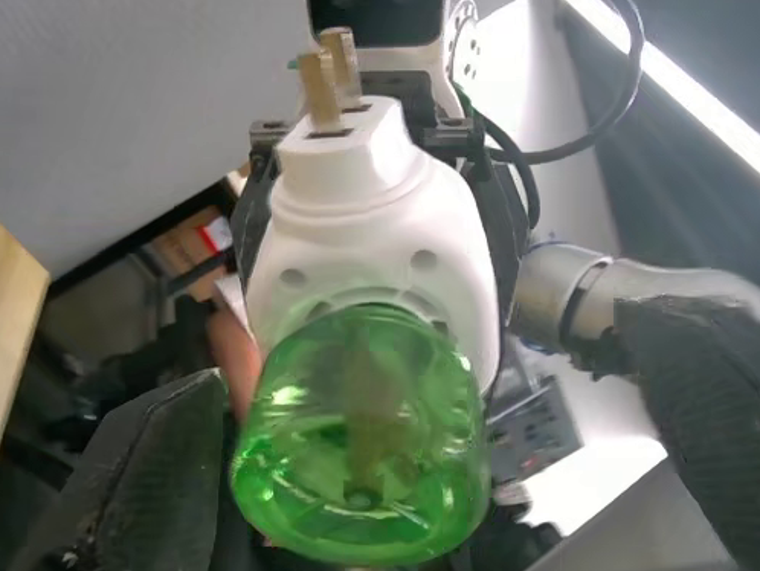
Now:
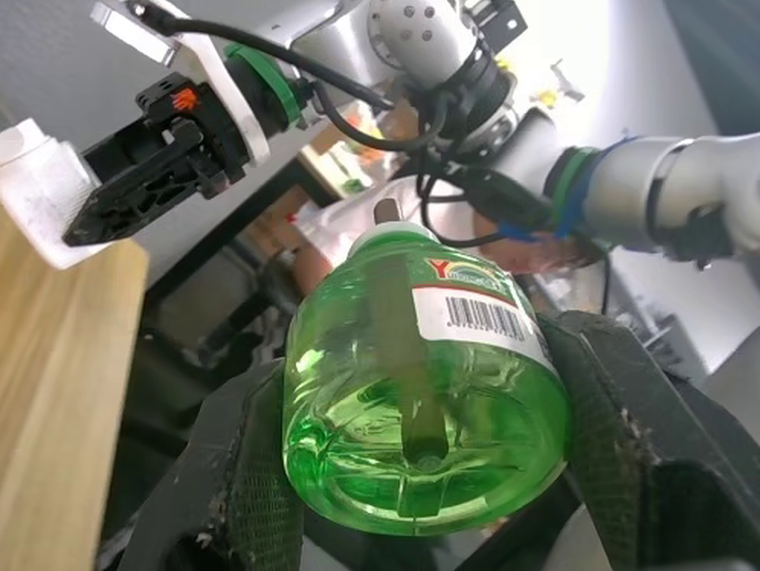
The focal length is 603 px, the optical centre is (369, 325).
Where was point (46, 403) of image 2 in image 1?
out of view
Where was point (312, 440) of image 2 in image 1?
moved
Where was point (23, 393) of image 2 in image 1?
out of view
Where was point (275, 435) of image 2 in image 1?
on the gripper
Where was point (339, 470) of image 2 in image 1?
moved
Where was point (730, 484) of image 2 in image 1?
on the gripper
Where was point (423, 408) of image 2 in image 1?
moved
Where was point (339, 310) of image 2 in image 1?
moved
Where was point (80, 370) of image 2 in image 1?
out of view
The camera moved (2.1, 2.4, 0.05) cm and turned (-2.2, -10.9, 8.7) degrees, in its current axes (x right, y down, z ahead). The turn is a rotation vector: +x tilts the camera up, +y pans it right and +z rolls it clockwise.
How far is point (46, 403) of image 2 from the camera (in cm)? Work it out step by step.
Match in image 1: out of view, so can't triangulate
Estimated depth ≈ 34.1 cm
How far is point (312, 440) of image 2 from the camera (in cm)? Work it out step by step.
Match in image 1: it moved, so can't triangulate
Estimated depth ≈ 8.3 cm
